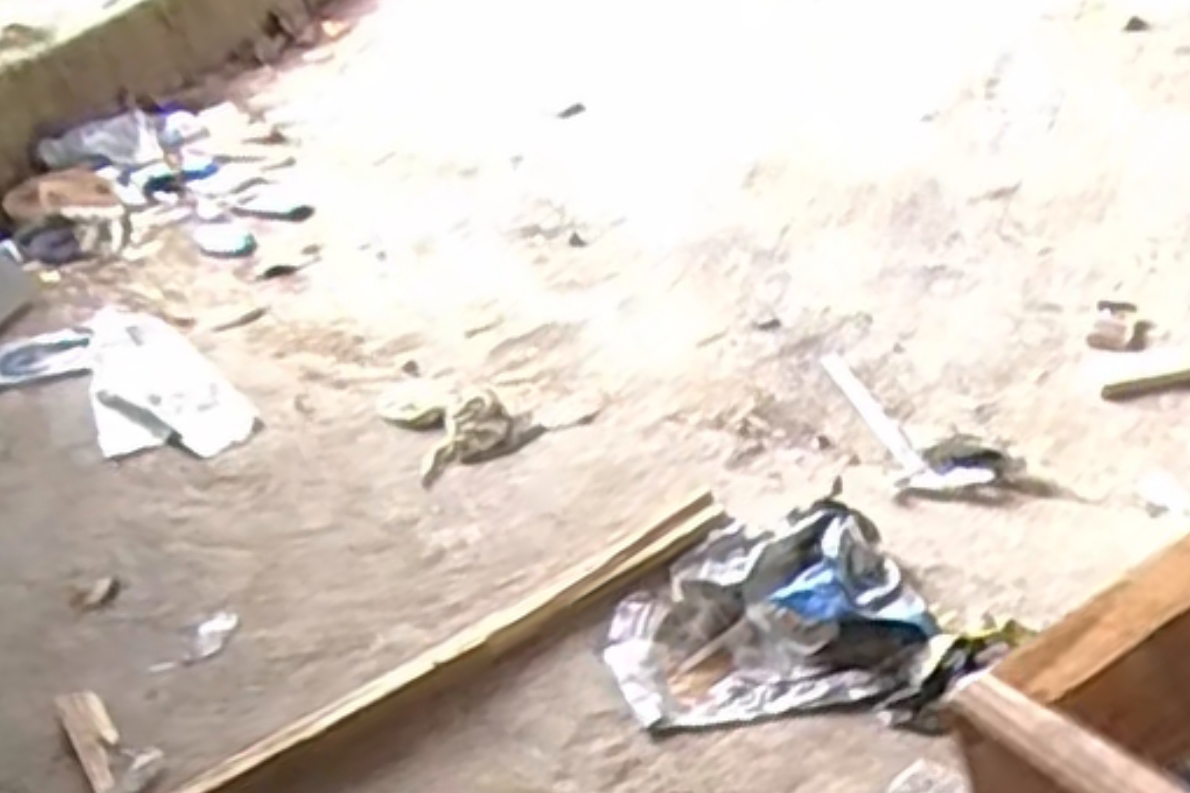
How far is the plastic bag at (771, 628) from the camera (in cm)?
130.5
